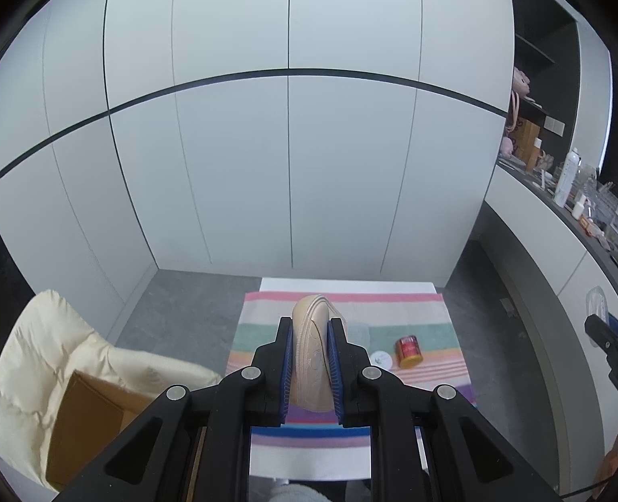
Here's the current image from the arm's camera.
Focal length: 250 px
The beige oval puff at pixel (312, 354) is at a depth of 0.11 m.
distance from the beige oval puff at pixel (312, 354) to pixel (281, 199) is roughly 0.98 m
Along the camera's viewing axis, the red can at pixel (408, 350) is 0.49 m out.
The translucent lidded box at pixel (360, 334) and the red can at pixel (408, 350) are 0.12 m apart.
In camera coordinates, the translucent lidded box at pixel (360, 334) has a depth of 0.56 m.
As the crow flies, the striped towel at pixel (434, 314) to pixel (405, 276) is 0.67 m.
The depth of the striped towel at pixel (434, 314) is 0.62 m.
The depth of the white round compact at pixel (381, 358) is 0.51 m.
